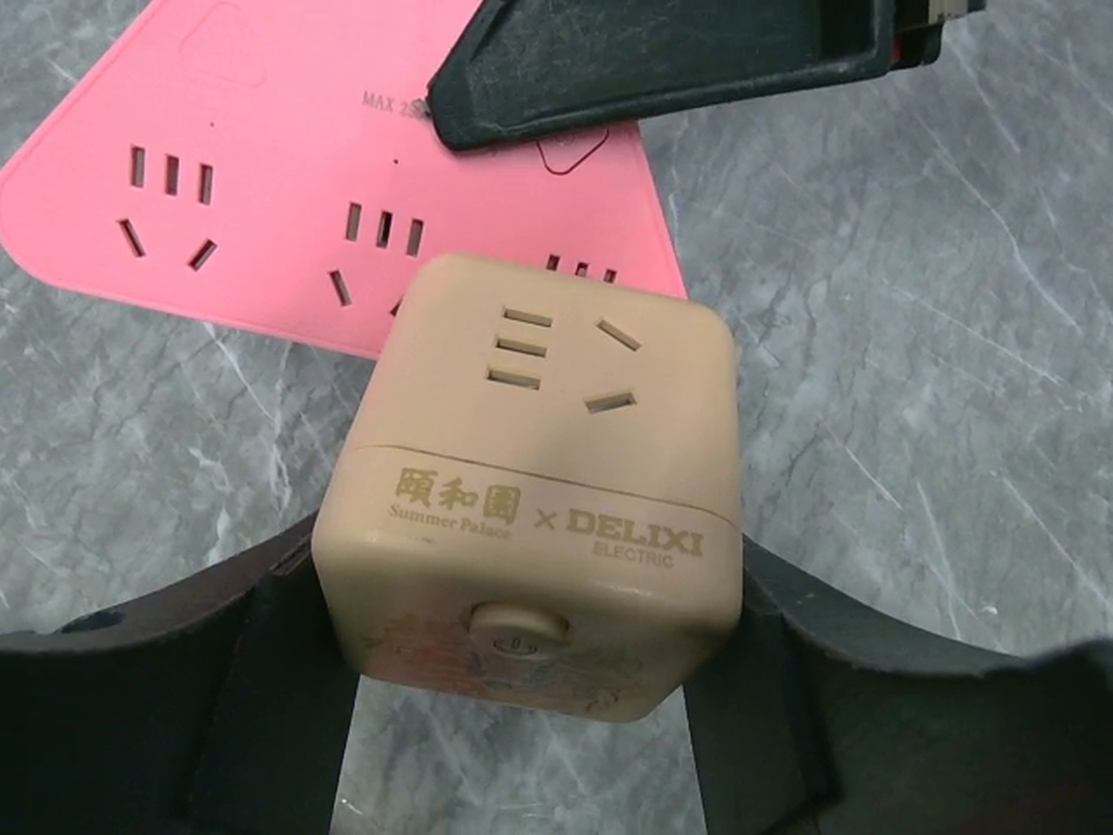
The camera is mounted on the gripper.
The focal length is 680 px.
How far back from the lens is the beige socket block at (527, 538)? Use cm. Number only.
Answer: 8.9
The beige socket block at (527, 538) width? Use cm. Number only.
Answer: 5.7
